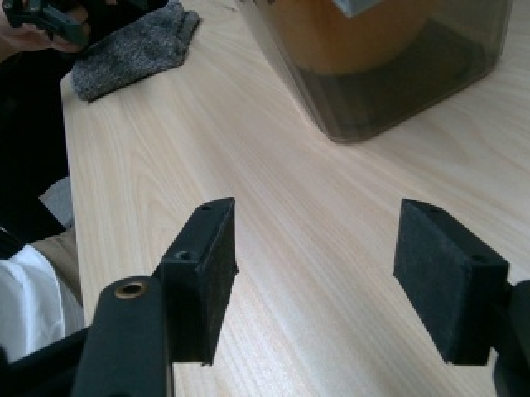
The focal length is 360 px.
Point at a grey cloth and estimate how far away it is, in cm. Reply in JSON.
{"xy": [143, 48], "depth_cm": 42.9}
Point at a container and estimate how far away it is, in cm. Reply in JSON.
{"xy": [370, 58], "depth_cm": 18.6}
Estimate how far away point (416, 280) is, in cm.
9.2
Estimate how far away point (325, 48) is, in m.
0.176
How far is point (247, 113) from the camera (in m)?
0.306
